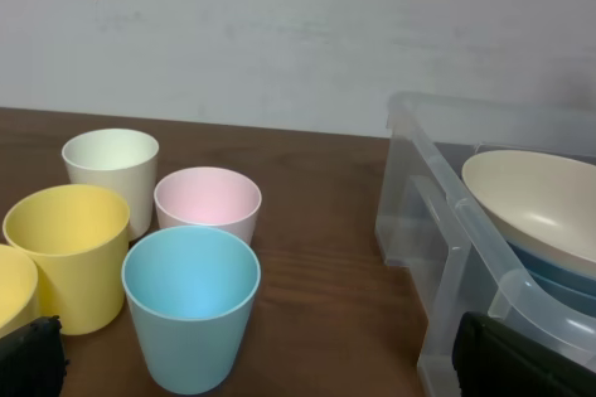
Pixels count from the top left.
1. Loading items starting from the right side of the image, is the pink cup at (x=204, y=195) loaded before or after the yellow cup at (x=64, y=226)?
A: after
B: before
B
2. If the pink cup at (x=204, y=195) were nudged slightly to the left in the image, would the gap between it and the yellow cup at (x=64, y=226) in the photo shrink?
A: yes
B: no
A
